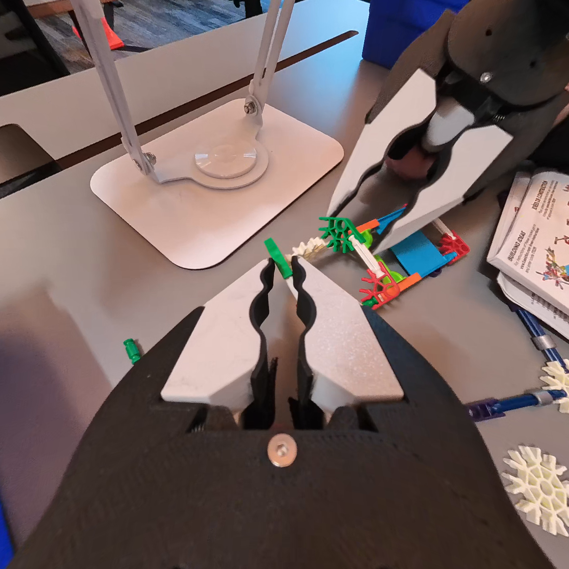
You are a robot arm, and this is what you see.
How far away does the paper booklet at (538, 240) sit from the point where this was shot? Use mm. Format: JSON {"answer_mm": 189}
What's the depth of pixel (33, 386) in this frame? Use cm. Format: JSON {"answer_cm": 14.8}
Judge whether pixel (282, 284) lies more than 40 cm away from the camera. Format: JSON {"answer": false}
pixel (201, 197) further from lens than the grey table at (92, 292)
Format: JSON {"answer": true}
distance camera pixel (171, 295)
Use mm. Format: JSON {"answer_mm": 181}
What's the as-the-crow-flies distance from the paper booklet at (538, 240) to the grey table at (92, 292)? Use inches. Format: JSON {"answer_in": 13.7}
